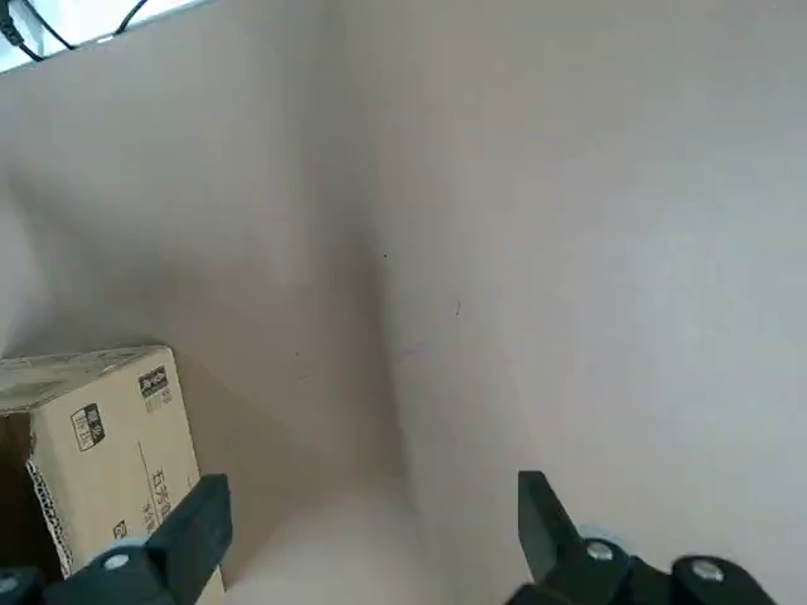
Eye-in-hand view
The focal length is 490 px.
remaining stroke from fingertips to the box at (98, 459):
10.6 inches.
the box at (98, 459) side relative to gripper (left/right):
Left.
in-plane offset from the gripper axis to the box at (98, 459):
10.6 inches to the left, 4.6 inches down.
